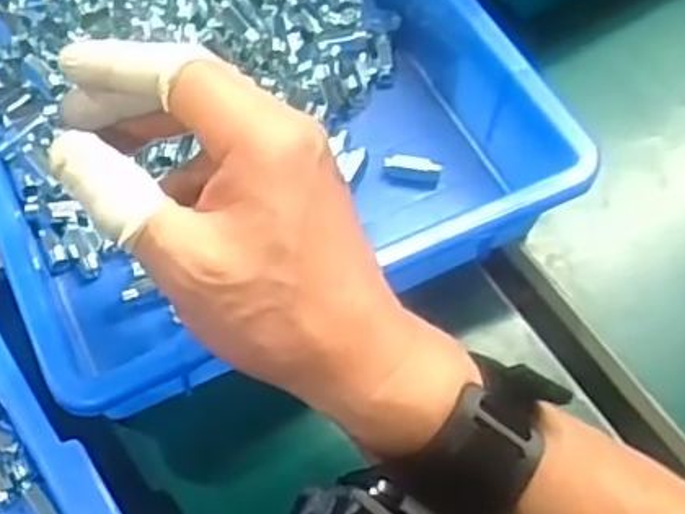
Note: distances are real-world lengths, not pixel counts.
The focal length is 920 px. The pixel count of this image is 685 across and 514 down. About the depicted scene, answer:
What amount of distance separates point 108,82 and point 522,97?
190mm

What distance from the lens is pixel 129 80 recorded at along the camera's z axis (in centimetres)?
30.9

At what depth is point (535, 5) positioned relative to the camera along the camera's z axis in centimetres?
48.1

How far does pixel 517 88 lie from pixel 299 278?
0.173 meters

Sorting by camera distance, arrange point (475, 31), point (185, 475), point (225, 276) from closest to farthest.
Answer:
point (225, 276)
point (185, 475)
point (475, 31)

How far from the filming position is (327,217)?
11.95 inches

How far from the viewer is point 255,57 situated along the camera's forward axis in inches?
17.94

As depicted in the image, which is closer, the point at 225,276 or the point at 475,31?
the point at 225,276

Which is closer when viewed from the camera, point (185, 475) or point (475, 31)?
point (185, 475)

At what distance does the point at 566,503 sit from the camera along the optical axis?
32.4 centimetres

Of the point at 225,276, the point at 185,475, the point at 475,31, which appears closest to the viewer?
the point at 225,276

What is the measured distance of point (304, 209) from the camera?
0.966 ft

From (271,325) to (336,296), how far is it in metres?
0.024

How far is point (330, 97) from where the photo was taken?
45.9 centimetres

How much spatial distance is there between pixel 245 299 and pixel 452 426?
0.265 ft

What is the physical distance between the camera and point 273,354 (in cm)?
29.7

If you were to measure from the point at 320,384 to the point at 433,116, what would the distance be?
0.212 m

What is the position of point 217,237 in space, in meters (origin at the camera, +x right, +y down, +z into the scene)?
(-0.040, -0.006, 0.289)

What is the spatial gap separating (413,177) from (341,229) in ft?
0.500

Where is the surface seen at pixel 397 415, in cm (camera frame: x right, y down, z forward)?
(1.7, 5.1, 30.4)

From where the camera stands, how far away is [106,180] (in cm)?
29.0

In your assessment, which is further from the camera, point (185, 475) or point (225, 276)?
point (185, 475)

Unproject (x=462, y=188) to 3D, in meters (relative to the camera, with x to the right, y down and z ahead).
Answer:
(0.056, -0.033, 0.452)
